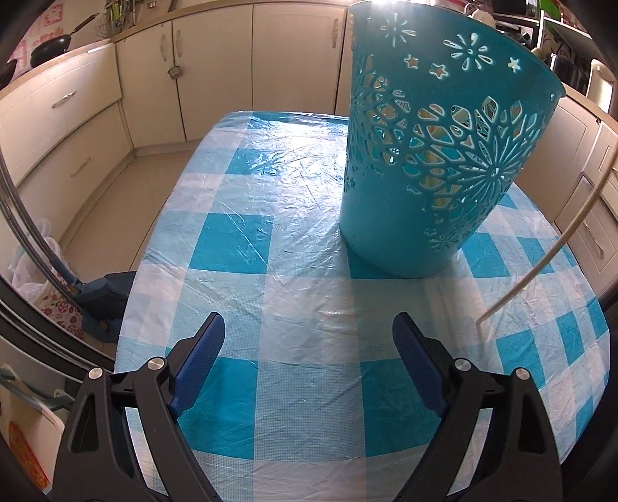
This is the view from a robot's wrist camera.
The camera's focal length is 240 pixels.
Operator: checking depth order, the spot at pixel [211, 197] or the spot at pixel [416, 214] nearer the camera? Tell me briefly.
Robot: Pretty sure it's the spot at pixel [416, 214].
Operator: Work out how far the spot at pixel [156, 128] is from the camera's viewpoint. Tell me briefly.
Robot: Roughly 93.1 centimeters.
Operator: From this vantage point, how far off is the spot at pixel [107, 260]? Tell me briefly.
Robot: Roughly 63.4 centimeters from the viewpoint.
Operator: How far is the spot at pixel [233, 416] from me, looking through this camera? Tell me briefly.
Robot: 9.4 centimeters, roughly.
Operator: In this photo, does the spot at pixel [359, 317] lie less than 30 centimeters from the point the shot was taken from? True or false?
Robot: True
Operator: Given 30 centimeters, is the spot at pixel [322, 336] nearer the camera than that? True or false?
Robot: True
